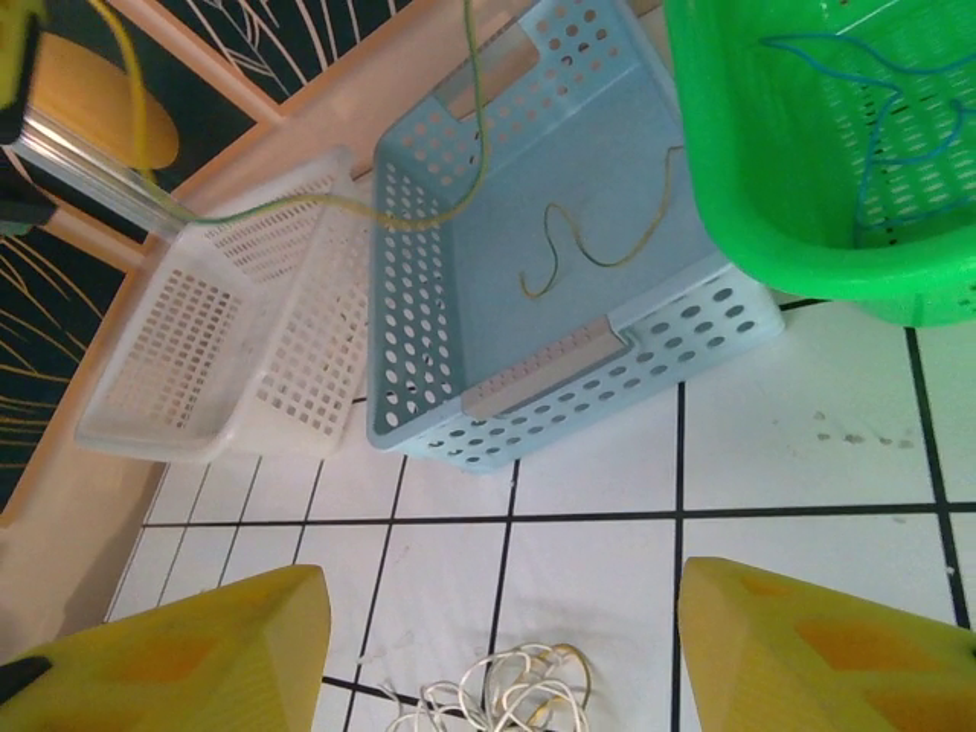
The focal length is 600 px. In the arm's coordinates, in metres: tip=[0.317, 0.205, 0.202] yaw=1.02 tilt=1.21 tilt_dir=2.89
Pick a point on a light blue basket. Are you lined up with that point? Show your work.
Light blue basket: at (574, 151)
Where the gripper would land if lowered vertically: (834, 719)
Error right in the picture ≈ -0.052 m
Error up in the picture ≈ 0.369 m
Picture right, in the arm's axes = (cos(yaw), sin(yaw)) = (cos(1.02), sin(1.02)) = (0.523, 0.852)
Picture up, in the arm's axes = (-sin(yaw), cos(yaw)) = (-0.852, 0.523)
Move = error right × picture right + error up × picture up = -0.052 × (0.523, 0.852) + 0.369 × (-0.852, 0.523) = (-0.342, 0.149) m
Target = tip + move = (0.317, 0.205) + (-0.342, 0.149) = (-0.025, 0.354) m
Distance to move = √((-0.342)² + 0.149²) = 0.373 m
Lined up (within 0.02 m)? 0.373 ≥ 0.02, so no
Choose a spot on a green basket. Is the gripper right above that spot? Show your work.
Green basket: at (778, 130)
Where the gripper would land if lowered vertically: (834, 719)
Error right in the picture ≈ 0.068 m, after correcting for the viewing angle (in raw pixels, the point is left of the landing spot)
Error up in the picture ≈ 0.239 m
Picture right, in the arm's axes = (cos(yaw), sin(yaw)) = (cos(1.02), sin(1.02)) = (0.523, 0.852)
Picture up, in the arm's axes = (-sin(yaw), cos(yaw)) = (-0.852, 0.523)
Move = error right × picture right + error up × picture up = 0.068 × (0.523, 0.852) + 0.239 × (-0.852, 0.523) = (-0.168, 0.183) m
Target = tip + move = (0.317, 0.205) + (-0.168, 0.183) = (0.149, 0.388) m
Distance to move = √((-0.168)² + 0.183²) = 0.248 m
Lined up (within 0.02 m)? 0.248 ≥ 0.02, so no
